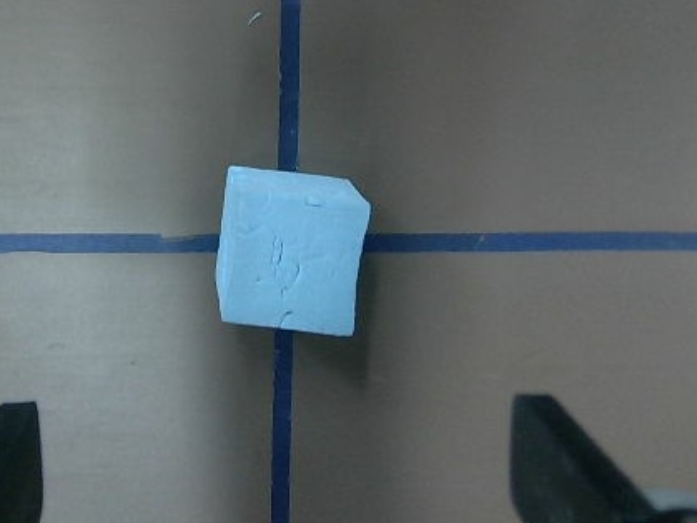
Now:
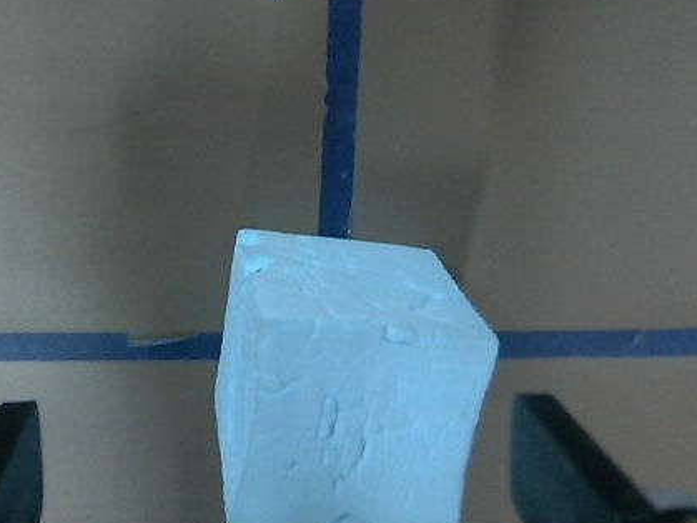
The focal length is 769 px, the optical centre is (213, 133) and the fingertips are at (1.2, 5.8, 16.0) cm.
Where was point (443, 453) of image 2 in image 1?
[343, 273]
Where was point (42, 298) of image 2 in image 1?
[109, 212]
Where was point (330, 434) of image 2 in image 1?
[279, 260]
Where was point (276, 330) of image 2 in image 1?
[247, 197]
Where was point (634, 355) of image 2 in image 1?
[482, 250]
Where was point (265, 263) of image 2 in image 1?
[244, 177]
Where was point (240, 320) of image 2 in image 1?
[228, 201]
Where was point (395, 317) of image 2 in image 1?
[313, 193]
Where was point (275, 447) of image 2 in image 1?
[248, 268]
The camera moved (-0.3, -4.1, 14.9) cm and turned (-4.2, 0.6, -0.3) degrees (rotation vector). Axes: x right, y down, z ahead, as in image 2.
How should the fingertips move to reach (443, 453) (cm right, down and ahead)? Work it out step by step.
Same point in image 1: (343, 273)
Lens distortion: small
With the camera's turn undone = (343, 273) rotated by (4.2, -0.6, 0.3) degrees = (333, 216)
Parallax in y = 216 - 453 = -237 px
Pixels from centre = 216 - 133 = 83 px
Depth = (focal length * move down - pixels from centre * move ahead) / parallax = (769 * (-4.1) - 83 * 14.9) / (-237) = (-3152.9 - 1236.7) / (-237) = -4389.6 / (-237) = 18.5 cm
Right of the camera = (x - centre x) * depth / focal length = (443 - 213) * 18.5 / 769 = 5.5 cm
Down from the camera = (y - centre y) * depth / focal length = (453 - 133) * 18.5 / 769 = 7.7 cm
Offset = (right, down, depth) - fingertips = (5.5, 7.7, 18.5) - (1.2, 5.8, 16.0) = (4.3, 1.9, 2.5) cm
Between the fingers? no
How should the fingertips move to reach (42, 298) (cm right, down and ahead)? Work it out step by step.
Same point in image 1: (109, 212)
Lens distortion: small
With the camera's turn undone = (109, 212) rotated by (4.2, -0.6, 0.3) degrees = (101, 155)
Parallax in y = 155 - 298 = -143 px
Pixels from centre = 155 - 133 = 22 px
Depth = (focal length * move down - pixels from centre * move ahead) / parallax = (769 * (-4.1) - 22 * 14.9) / (-143) = (-3152.9 - 327.8) / (-143) = -3480.7 / (-143) = 24.3 cm
Right of the camera = (x - centre x) * depth / focal length = (42 - 213) * 24.3 / 769 = -5.4 cm
Down from the camera = (y - centre y) * depth / focal length = (298 - 133) * 24.3 / 769 = 5.2 cm
Offset = (right, down, depth) - fingertips = (-5.4, 5.2, 24.3) - (1.2, 5.8, 16.0) = (-6.6, -0.6, 8.3) cm
Between the fingers? no
